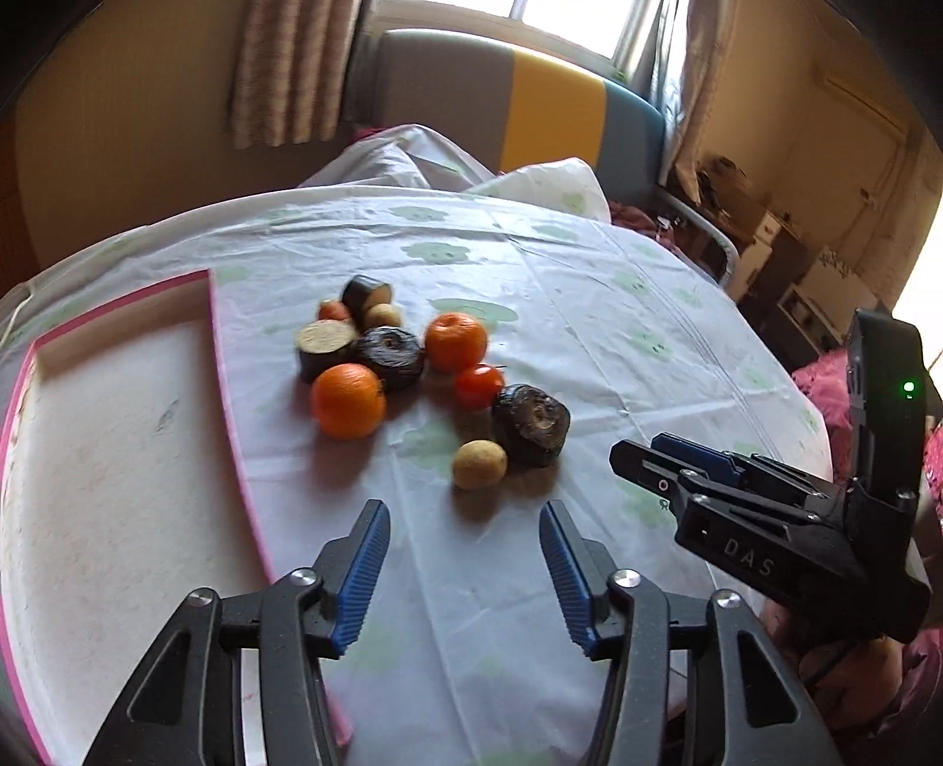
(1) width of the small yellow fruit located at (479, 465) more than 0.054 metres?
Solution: No
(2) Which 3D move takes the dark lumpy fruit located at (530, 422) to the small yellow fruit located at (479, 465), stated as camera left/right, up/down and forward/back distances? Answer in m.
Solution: 0.028 metres left, 0.020 metres down and 0.017 metres back
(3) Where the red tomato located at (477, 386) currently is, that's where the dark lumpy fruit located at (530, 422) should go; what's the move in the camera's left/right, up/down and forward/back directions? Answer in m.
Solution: 0.027 metres left, 0.020 metres up and 0.015 metres forward
